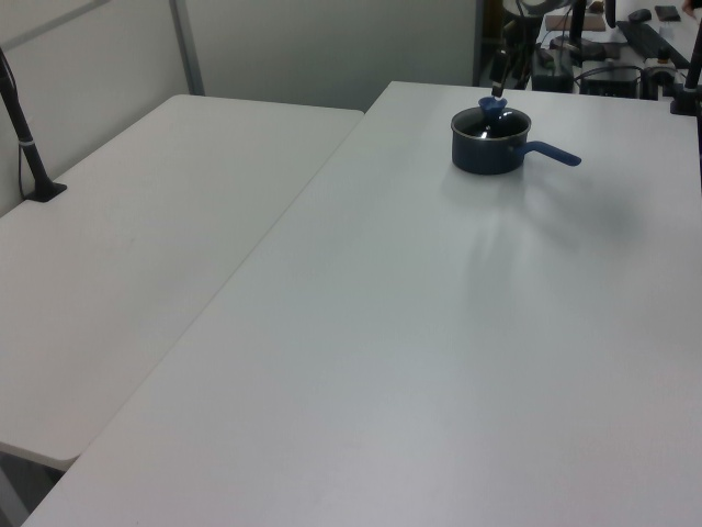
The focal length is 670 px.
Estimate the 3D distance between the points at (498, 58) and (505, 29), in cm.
5.7
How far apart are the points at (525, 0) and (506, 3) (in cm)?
15.1
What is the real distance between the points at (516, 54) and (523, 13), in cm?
9.4
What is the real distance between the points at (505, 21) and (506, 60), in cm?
7.5
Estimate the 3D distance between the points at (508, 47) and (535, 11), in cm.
17.8
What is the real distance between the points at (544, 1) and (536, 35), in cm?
20.1
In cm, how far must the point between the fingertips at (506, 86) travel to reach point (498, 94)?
5.5
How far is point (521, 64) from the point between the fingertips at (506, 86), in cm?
5.6
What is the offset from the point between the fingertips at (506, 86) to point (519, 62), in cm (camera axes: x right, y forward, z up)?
2.8, 0.0, 5.1
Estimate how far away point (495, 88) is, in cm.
135.5
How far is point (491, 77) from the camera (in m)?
1.326
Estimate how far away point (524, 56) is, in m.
1.367
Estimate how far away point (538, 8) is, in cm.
111.7
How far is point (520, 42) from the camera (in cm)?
129.2
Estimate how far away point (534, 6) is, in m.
1.116
